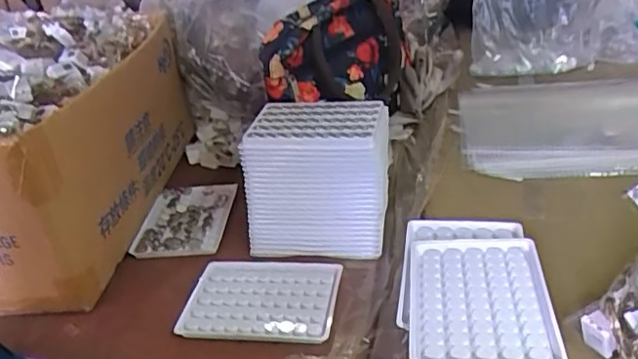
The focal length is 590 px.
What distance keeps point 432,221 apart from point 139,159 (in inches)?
12.30

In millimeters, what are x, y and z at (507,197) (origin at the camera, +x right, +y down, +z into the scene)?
(173, 17, 540)

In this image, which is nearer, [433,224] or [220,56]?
[433,224]

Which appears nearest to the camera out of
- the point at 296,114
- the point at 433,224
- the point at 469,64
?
the point at 433,224

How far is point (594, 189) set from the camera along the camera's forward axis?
0.53 meters

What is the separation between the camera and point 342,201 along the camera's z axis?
0.53m

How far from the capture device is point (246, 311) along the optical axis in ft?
1.62

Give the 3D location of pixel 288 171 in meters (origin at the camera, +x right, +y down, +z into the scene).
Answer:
(-0.028, -0.007, 0.528)

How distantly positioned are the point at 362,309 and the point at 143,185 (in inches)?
11.02

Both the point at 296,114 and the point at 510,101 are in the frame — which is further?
the point at 510,101

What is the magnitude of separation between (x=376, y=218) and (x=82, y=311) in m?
0.27

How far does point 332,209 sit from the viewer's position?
54.0 cm

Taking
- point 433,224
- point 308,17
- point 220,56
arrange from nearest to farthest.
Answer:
point 433,224
point 308,17
point 220,56

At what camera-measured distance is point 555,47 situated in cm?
80.5

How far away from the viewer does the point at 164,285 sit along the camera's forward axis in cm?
54.0

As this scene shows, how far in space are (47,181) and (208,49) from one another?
1.073ft

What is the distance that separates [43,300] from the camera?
1.672ft

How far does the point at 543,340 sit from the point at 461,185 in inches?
8.27

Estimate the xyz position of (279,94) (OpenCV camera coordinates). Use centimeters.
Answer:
(-4.2, -9.0, 61.8)

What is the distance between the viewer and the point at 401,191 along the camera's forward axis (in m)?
0.61

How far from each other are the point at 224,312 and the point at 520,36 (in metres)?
0.58

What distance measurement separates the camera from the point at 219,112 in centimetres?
77.8

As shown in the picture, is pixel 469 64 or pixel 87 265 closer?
pixel 87 265
